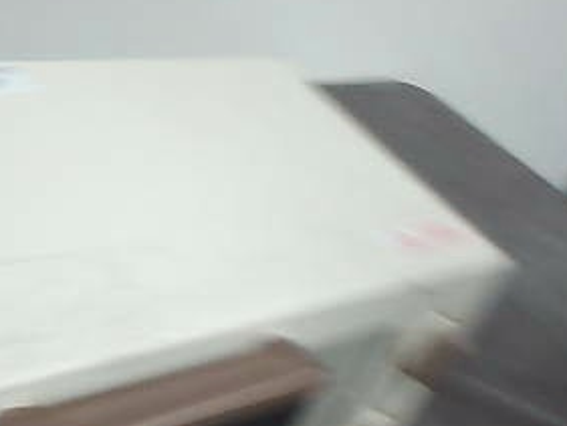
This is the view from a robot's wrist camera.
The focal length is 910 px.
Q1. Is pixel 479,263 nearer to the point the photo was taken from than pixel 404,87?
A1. yes

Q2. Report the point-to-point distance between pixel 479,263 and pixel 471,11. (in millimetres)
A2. around 825 millimetres

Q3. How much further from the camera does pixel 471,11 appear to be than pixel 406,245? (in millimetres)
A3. around 773 millimetres

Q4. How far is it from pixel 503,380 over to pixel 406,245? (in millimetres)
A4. around 350 millimetres

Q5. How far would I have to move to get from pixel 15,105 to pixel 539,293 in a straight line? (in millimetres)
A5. around 605 millimetres

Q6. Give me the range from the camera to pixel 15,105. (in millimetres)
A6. around 432 millimetres

